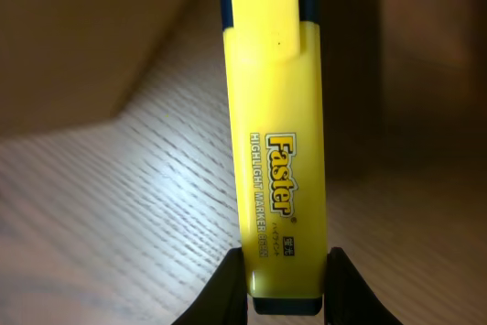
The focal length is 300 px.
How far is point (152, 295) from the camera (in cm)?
15.7
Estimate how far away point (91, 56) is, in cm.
12.8
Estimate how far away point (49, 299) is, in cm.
16.3
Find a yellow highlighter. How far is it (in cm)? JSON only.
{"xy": [270, 27], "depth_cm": 7.1}
